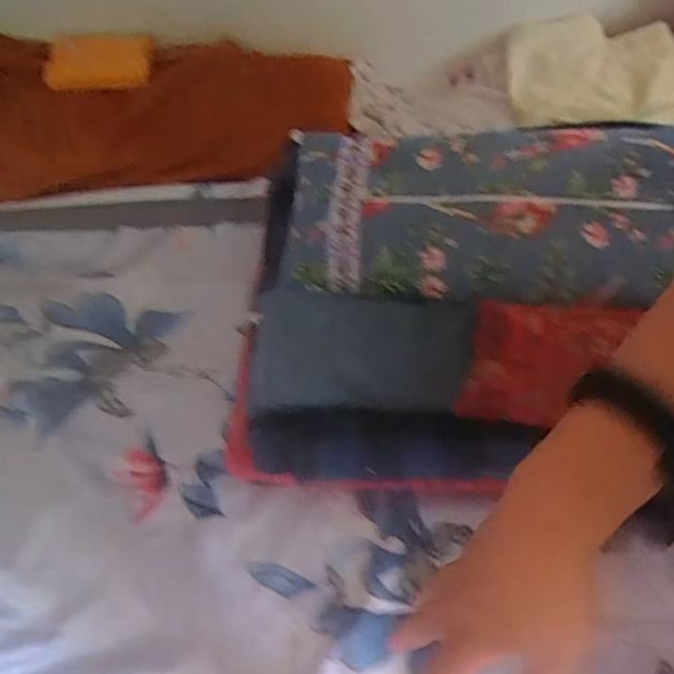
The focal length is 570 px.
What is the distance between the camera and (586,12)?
2.122 feet

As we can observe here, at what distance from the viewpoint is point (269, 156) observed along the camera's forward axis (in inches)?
26.68

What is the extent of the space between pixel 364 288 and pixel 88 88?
0.45m

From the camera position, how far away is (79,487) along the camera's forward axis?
1.845ft

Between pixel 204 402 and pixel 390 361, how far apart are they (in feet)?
0.73

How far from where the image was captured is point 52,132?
0.71 meters

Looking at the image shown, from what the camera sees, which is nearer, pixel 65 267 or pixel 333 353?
pixel 333 353

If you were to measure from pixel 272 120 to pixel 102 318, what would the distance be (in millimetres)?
298

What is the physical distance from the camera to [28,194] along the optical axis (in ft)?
2.36

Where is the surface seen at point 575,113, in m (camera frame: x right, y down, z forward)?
(0.255, -0.239, 0.612)

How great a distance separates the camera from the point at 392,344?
48.1 cm

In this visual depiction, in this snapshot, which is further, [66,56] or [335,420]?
[66,56]

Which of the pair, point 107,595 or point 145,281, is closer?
point 107,595

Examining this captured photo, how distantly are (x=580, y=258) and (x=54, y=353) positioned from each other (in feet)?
1.75

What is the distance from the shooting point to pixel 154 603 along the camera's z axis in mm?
525

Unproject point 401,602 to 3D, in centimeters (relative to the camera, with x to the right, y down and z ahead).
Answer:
(5.6, 23.2, 50.0)

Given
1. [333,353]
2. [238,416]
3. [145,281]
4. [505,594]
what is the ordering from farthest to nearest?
[145,281]
[238,416]
[333,353]
[505,594]

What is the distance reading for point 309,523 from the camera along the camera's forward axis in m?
0.54

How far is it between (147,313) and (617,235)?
1.573 feet

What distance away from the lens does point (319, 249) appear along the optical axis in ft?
1.72

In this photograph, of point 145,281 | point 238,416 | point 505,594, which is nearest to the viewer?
point 505,594

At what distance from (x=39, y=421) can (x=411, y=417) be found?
0.38 m

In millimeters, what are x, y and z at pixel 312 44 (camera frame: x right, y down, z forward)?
(-33, -384, 752)
